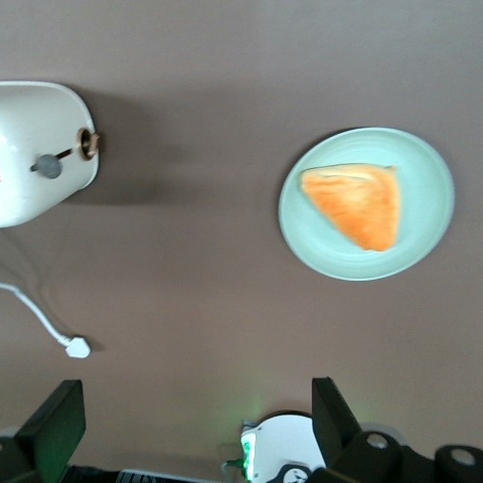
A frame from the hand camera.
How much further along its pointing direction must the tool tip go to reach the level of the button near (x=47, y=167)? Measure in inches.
9.0
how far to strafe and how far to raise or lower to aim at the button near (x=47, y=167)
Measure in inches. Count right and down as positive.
[-6.4, -3.8]
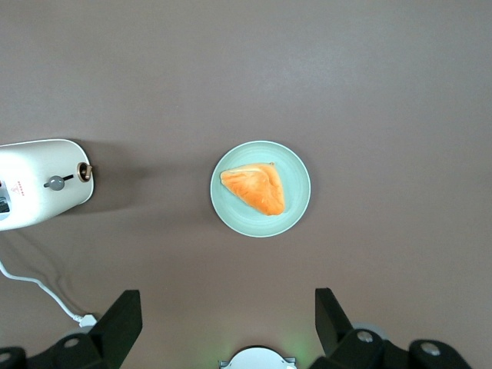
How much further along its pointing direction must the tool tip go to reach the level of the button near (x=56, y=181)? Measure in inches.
12.4
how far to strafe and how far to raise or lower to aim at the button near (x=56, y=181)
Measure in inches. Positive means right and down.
[-11.7, -0.7]
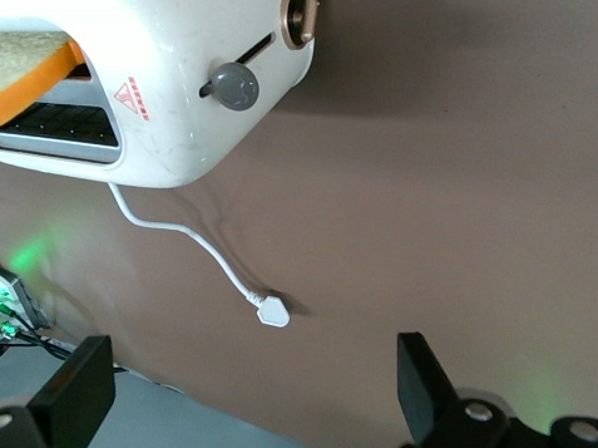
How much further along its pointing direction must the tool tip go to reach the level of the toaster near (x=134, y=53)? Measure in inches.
3.1
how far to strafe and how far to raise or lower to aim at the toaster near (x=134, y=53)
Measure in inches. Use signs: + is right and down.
[-2.4, -3.8]
